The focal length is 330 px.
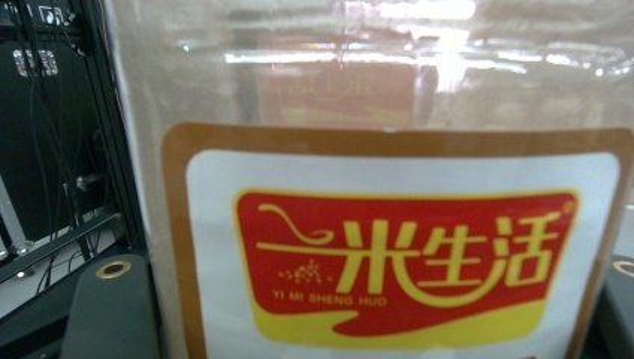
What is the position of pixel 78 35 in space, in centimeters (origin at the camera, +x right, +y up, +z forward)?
(-69.2, 41.8, 93.7)

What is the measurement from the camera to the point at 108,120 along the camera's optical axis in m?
1.03

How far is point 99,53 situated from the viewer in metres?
0.95

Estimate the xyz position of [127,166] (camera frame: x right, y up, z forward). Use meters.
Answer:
(-0.645, 0.041, 1.106)

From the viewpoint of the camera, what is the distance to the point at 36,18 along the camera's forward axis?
2.810ft

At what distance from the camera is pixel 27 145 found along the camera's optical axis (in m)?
1.45

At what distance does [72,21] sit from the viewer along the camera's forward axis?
924 mm

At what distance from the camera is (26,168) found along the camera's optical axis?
1.45 meters

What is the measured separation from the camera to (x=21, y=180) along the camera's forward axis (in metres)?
1.44

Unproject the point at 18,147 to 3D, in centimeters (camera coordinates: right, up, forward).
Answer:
(-131.1, 13.9, 142.0)

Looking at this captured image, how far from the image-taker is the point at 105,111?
1.01 metres

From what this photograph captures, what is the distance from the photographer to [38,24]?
33.73 inches
